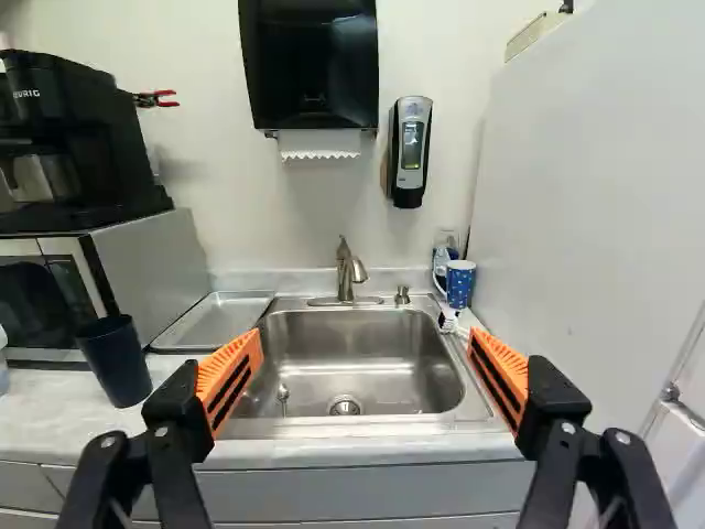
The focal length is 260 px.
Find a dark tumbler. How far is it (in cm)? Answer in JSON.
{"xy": [116, 358], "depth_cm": 47.4}
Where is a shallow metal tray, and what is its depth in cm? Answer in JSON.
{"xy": [215, 323], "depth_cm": 78.3}
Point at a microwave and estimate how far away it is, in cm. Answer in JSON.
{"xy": [165, 271], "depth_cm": 71.0}
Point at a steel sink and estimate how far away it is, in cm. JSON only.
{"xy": [354, 363], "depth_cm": 88.6}
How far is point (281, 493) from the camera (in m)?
0.457
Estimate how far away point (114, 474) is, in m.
0.092
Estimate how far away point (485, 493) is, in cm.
47.2
